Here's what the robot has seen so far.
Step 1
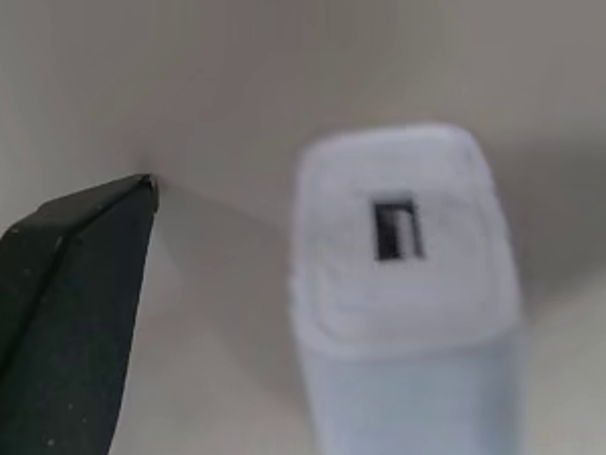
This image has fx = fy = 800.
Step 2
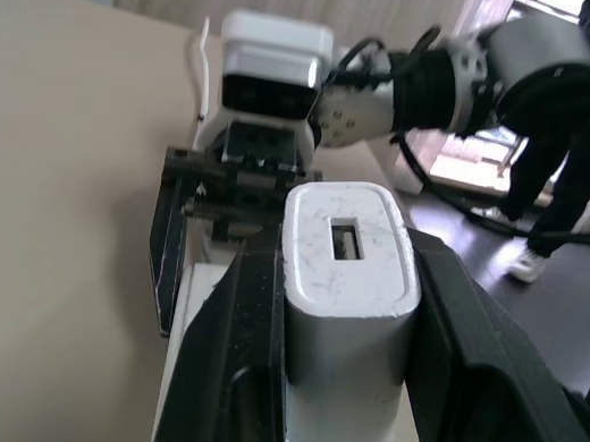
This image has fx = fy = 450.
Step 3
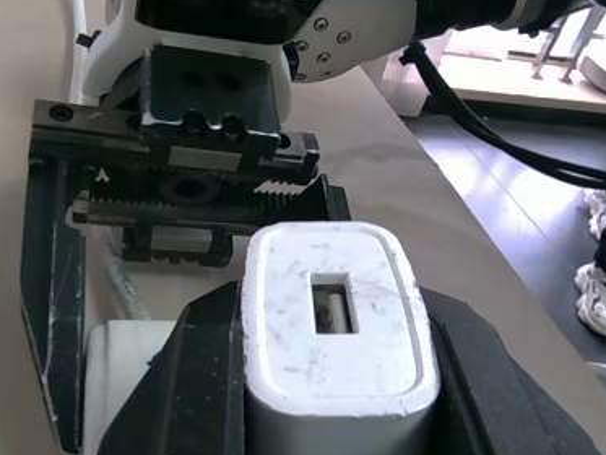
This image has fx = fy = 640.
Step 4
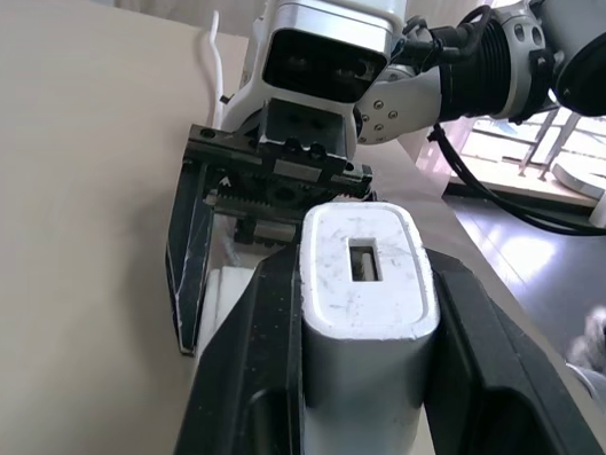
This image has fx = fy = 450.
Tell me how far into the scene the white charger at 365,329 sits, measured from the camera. The camera is 6.7 cm from the white charger at 365,329.
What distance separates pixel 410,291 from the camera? Pixel 410,291 sits about 7.3 cm away.
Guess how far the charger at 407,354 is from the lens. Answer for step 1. I'd say 7.8 cm.
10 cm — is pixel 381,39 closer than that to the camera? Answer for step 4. no
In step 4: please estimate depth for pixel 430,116 That's 27.0 cm.
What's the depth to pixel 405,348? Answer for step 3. Close to 7.3 cm.
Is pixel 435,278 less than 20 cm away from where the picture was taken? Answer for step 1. yes
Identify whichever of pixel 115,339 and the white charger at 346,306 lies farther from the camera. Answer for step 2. It would be pixel 115,339.
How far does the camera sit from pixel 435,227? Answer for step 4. Somewhere near 30.4 cm.
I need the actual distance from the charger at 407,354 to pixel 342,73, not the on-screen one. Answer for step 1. It's about 3.3 cm.
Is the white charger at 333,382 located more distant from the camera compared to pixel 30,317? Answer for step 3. no
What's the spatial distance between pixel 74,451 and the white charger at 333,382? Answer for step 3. About 7.9 cm.
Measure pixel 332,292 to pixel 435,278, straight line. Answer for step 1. Roughly 1.1 cm.
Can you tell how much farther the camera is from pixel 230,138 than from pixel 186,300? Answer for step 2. Pixel 230,138 is farther by 4.2 cm.
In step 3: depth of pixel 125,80 Its depth is about 17.1 cm.
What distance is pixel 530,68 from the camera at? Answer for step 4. 24.8 cm from the camera.
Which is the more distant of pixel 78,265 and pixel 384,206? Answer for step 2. Pixel 78,265 lies farther out.
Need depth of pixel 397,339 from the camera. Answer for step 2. Maybe 7.2 cm.
